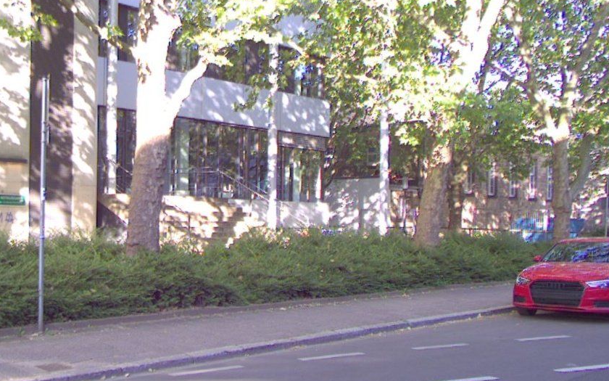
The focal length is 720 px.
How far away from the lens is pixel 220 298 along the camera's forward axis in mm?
11716

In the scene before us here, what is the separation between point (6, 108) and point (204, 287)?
8632 millimetres

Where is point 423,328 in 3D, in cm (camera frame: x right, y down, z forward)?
(176, 205, 1168)

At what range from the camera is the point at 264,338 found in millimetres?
9610

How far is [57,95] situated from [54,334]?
36.1 feet

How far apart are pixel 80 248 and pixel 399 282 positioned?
735 cm

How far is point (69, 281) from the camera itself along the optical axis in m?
9.69

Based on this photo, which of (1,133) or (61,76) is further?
(61,76)

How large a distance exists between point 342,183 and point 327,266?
31.8m

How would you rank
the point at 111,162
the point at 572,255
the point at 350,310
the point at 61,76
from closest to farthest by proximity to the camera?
the point at 350,310
the point at 572,255
the point at 61,76
the point at 111,162

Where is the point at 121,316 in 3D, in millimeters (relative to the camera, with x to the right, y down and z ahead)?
(-2564, 1719, 9879)

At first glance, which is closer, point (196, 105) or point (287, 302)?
point (287, 302)

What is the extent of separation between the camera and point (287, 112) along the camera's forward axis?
33.5 m

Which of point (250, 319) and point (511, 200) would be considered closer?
point (250, 319)

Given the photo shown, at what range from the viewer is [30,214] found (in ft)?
57.6

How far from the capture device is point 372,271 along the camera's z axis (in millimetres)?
15221

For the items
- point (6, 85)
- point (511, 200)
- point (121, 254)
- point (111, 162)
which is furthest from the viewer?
point (511, 200)

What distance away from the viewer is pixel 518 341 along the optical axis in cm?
1045

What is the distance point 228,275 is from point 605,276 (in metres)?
6.22

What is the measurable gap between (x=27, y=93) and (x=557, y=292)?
12.5m

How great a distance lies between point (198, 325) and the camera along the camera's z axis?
1004cm

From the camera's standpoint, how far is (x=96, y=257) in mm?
10479

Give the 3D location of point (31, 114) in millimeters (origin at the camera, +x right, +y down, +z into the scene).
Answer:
(-6935, -1920, 17596)
